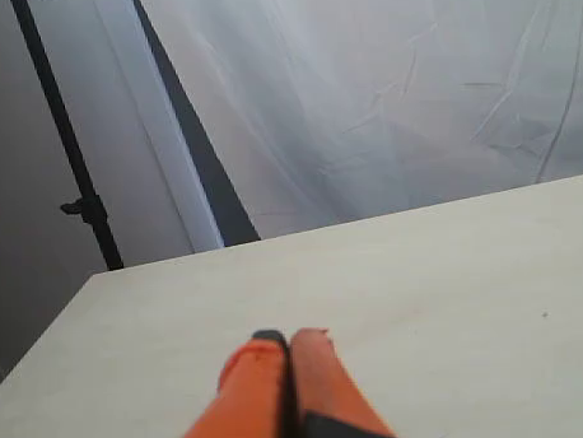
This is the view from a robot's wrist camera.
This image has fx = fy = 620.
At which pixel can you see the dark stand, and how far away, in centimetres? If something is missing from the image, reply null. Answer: (92, 206), 82 cm
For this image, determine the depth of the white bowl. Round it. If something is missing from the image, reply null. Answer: null
